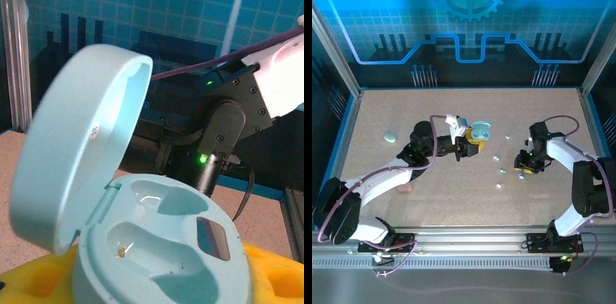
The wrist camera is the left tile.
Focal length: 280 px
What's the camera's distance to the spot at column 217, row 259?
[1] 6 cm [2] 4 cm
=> 1
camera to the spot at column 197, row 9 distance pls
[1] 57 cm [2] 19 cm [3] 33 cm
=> 1
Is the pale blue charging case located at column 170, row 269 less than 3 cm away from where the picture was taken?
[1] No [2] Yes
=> 1
